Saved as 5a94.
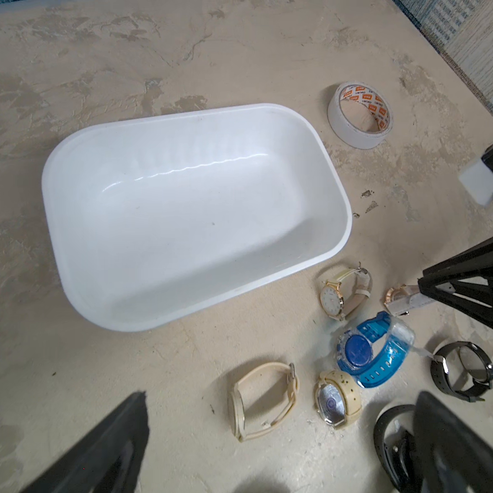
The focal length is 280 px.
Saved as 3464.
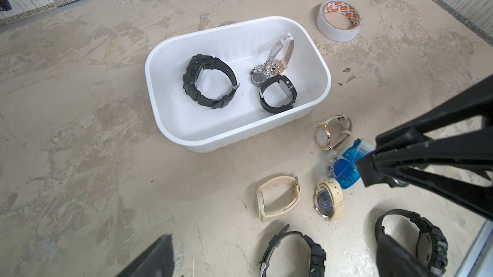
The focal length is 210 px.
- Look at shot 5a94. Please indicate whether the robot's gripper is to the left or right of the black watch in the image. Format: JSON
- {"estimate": "left"}
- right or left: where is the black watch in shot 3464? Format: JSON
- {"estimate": "right"}
